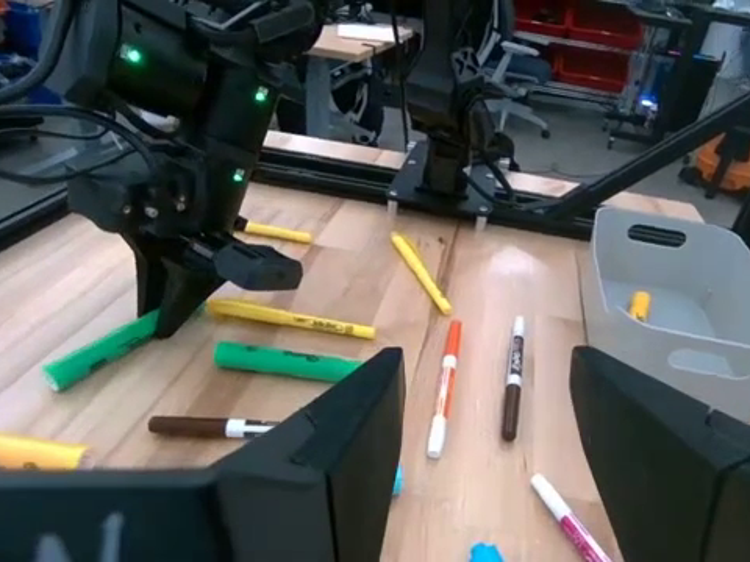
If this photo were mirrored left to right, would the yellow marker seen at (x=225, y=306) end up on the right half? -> yes
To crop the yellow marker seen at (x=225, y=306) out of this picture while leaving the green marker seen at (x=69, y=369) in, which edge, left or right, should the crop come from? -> right
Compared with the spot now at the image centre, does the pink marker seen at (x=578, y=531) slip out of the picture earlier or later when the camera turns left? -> earlier
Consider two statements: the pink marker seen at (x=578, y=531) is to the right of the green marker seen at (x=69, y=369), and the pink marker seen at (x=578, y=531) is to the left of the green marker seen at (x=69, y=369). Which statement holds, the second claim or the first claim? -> the first claim
